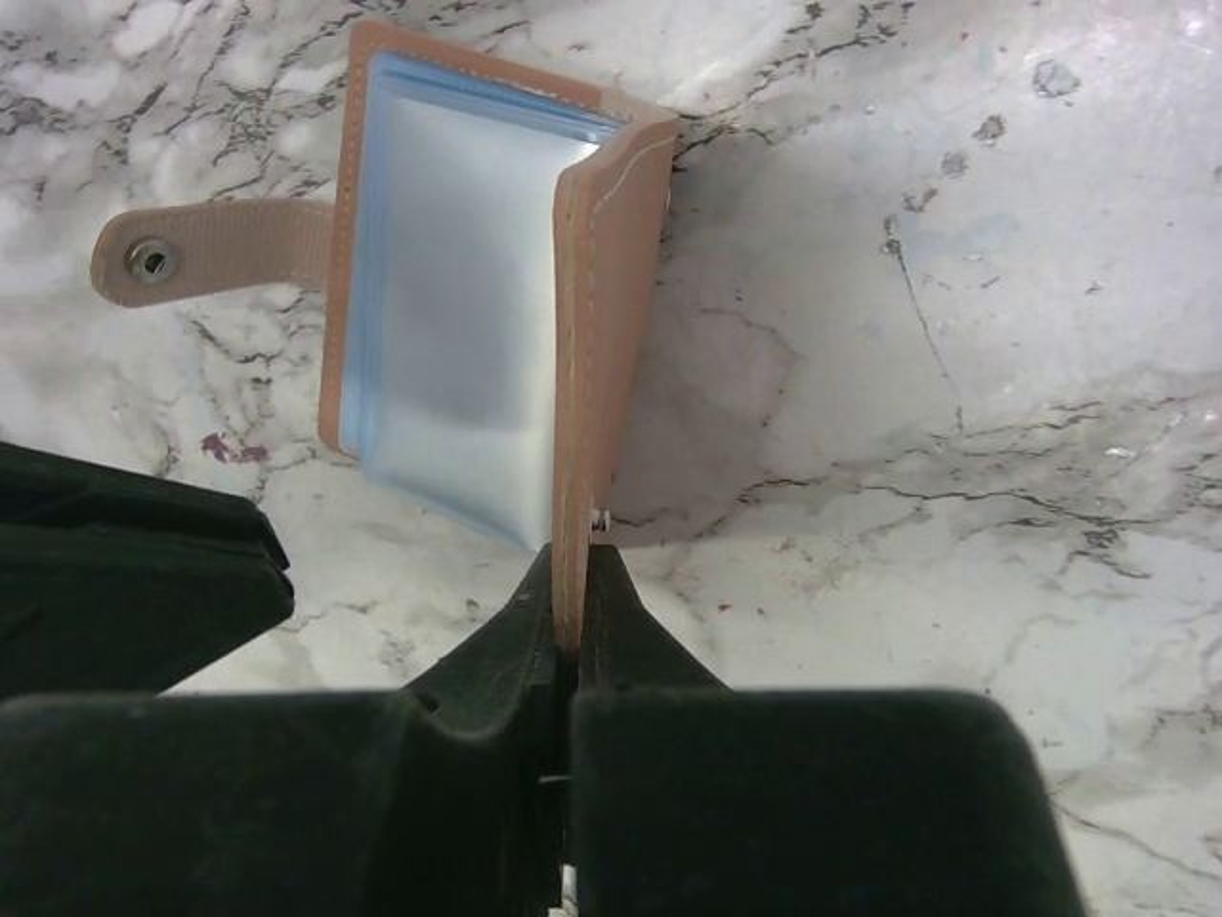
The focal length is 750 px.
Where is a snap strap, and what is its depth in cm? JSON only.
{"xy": [191, 249], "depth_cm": 15.4}
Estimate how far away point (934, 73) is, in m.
0.13
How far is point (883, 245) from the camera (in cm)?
14.3
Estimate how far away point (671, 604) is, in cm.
18.7
